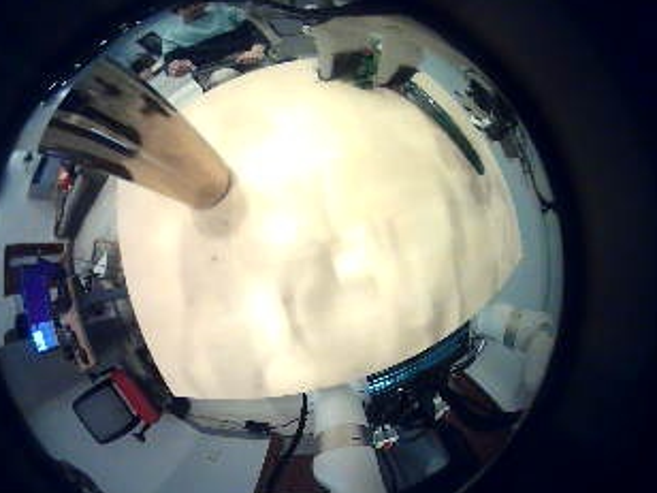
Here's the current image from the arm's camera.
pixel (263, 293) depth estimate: 0.23 meters
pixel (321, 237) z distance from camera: 0.26 meters
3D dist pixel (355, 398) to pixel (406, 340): 0.15 meters
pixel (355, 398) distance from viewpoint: 0.24 meters
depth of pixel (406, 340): 0.27 meters
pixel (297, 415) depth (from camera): 0.81 meters
